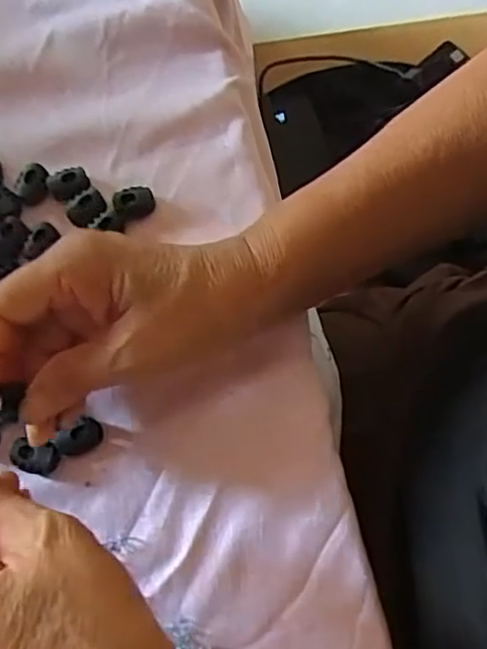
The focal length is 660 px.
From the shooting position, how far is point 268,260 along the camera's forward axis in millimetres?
294

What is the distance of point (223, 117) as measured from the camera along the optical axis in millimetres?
378

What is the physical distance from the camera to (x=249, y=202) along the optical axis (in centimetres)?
36.3

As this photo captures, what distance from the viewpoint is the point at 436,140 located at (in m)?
0.302

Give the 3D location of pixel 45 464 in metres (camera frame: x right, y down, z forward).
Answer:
(-0.095, 0.067, 0.321)

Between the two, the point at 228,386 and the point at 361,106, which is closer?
the point at 228,386

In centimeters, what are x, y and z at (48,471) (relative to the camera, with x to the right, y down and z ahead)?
(-9.4, 7.1, 32.3)

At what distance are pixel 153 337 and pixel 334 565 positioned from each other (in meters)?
0.135

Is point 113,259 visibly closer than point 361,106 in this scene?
Yes

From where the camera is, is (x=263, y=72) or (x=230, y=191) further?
(x=263, y=72)

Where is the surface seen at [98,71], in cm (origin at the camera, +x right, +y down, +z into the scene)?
(-8.4, -14.7, 39.2)

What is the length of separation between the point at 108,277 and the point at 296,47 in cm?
48.5

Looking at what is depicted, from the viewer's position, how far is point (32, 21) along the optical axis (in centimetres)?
40.7

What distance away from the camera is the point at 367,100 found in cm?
60.6

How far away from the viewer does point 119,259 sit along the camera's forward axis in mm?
278

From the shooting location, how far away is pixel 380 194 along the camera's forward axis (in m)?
0.307

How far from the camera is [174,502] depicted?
31.8cm

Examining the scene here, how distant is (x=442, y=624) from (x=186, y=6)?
353 millimetres

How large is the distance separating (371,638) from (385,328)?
0.712 ft

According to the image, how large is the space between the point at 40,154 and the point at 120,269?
14.1 centimetres

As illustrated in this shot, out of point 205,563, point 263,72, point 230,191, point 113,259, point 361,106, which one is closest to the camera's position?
point 113,259

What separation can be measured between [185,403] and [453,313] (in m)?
0.198

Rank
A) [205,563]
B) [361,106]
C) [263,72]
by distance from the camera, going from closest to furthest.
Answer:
[205,563] → [361,106] → [263,72]
